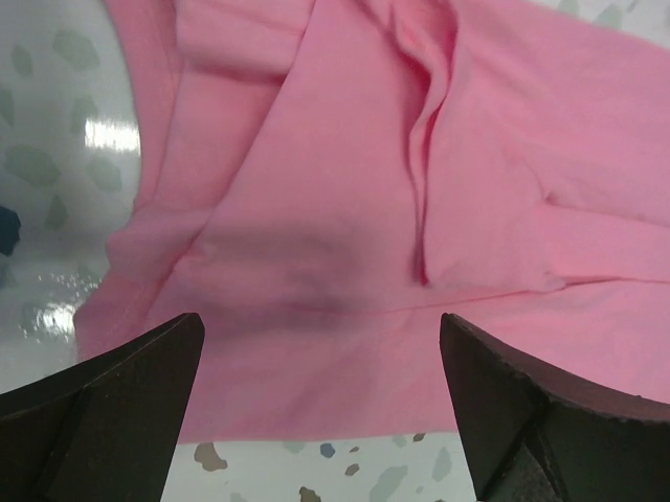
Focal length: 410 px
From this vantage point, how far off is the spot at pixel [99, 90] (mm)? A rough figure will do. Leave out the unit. 168
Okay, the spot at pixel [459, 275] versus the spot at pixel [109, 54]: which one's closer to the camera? spot at pixel [109, 54]
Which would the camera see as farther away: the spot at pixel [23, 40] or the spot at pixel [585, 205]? spot at pixel [585, 205]
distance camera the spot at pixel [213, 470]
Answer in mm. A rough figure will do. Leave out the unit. 205
